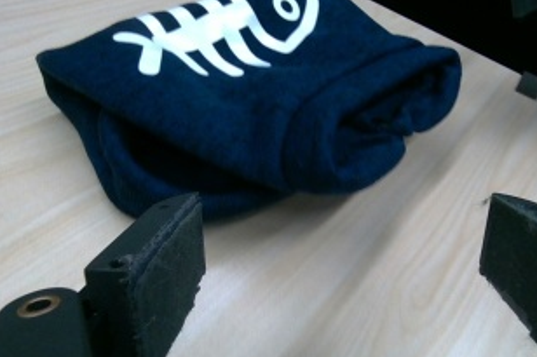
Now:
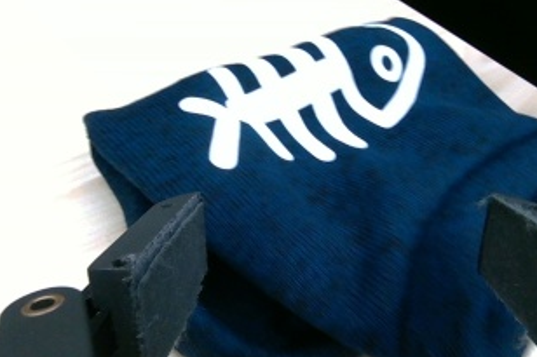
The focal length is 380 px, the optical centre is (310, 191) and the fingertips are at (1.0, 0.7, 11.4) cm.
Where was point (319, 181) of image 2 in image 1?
[229, 87]
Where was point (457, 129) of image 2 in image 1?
[341, 45]
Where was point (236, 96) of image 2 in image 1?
[160, 34]
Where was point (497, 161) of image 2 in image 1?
[371, 64]
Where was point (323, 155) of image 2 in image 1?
[233, 73]
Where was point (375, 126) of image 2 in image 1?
[278, 53]
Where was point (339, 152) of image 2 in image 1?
[246, 70]
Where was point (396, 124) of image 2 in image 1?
[294, 49]
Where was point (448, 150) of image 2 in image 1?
[332, 60]
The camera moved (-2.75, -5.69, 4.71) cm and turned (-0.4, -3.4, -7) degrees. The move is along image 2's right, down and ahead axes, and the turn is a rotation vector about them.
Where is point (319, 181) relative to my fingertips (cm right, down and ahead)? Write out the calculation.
Same point in image 1: (229, 87)
Lens distortion: small
Without the rotation = (229, 87) rotated by (0.4, 3.4, 7) degrees = (265, 78)
Parallax in y = 78 - 181 = -103 px
Pixels from centre = 78 - 191 = -113 px
Depth = (focal length × move down - pixels from centre × move ahead) / parallax = (380 × (-5.69) - (-113) × 4.71) / (-103) = (-2162.2 - (-532.23)) / (-103) = -1629.97 / (-103) = 15.8 cm
Right of the camera = (x - centre x) × depth / focal length = (319 - 310) × 15.8 / 380 = 0.4 cm
Down from the camera = (y - centre y) × depth / focal length = (181 - 191) × 15.8 / 380 = -0.4 cm
From the fingertips = (right, down, depth) - fingertips = (0.4, -0.4, 15.8) - (1.0, 0.7, 11.4) = (-0.6, -1.1, 4.4) cm
If I closed now, would that point be between the fingertips? no
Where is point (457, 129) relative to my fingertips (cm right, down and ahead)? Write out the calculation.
Same point in image 1: (341, 45)
Lens distortion: small
Without the rotation = (341, 45) rotated by (0.4, 3.4, 7) degrees = (382, 47)
Parallax in y = 47 - 129 = -82 px
Pixels from centre = 47 - 191 = -144 px
Depth = (focal length × move down - pixels from centre × move ahead) / parallax = (380 × (-5.69) - (-144) × 4.71) / (-82) = (-2162.2 - (-678.24)) / (-82) = -1483.96 / (-82) = 18.1 cm
Right of the camera = (x - centre x) × depth / focal length = (457 - 310) × 18.1 / 380 = 7.0 cm
Down from the camera = (y - centre y) × depth / focal length = (129 - 191) × 18.1 / 380 = -3.0 cm
From the fingertips = (right, down, depth) - fingertips = (7.0, -3.0, 18.1) - (1.0, 0.7, 11.4) = (6.0, -3.7, 6.7) cm
If I closed now, would that point be between the fingertips? no
